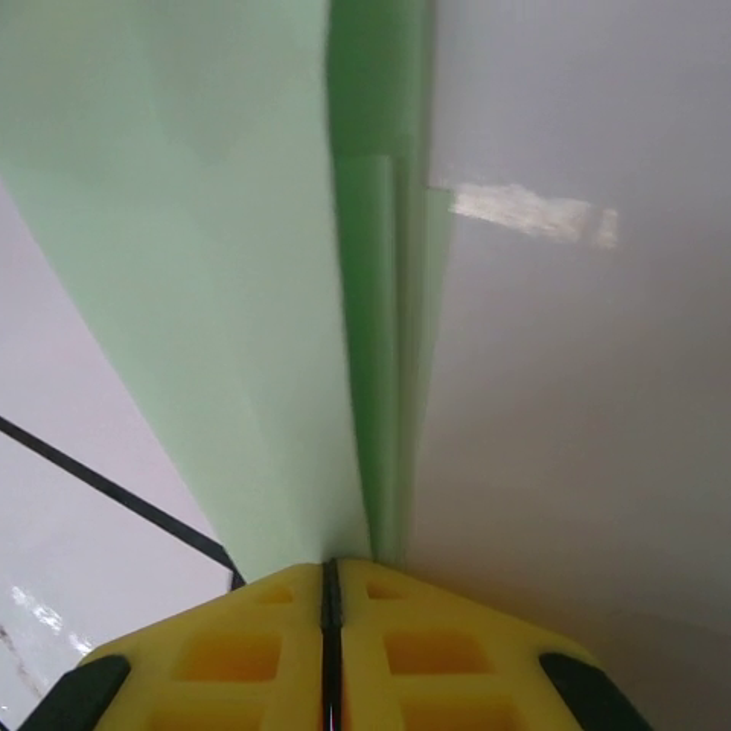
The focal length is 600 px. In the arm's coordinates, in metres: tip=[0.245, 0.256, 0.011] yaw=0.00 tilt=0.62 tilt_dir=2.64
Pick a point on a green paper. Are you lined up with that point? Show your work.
Green paper: pixel (156, 128)
Where the gripper would land, going straight down: (342, 585)
Gap right in the image: about -0.030 m
Gap up in the image: about 0.072 m
Image right, in the arm's axes = (cos(yaw), sin(yaw)) = (cos(0.00), sin(0.00)) = (1.000, 0.000)
Image up, in the arm's axes = (-sin(yaw), cos(yaw)) = (0.000, 1.000)
Move = gap right * image right + gap up * image up = -0.030 * (1.000, 0.000) + 0.072 * (0.000, 1.000) = (-0.030, 0.072) m
New position = tip + move = (0.245, 0.256) + (-0.030, 0.072) = (0.215, 0.328) m
Distance to move = sqrt((-0.030)^2 + 0.072^2) = 0.078 m
Lined up (within 0.02 m)? 0.078 >= 0.02, so no
